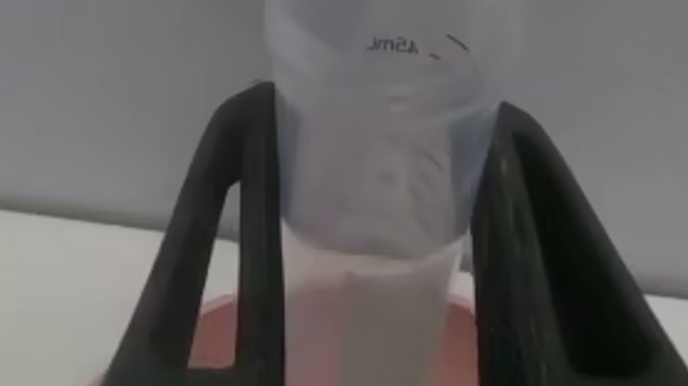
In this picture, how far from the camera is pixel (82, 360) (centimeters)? Close to 28.1 cm.
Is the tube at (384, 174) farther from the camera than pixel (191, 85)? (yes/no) no
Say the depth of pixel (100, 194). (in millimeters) The depth is 310 mm.
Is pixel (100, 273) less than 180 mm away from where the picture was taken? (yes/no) no
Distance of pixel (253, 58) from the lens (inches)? The depth is 9.4 in.
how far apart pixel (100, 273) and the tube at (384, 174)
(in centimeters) ~21.9 cm
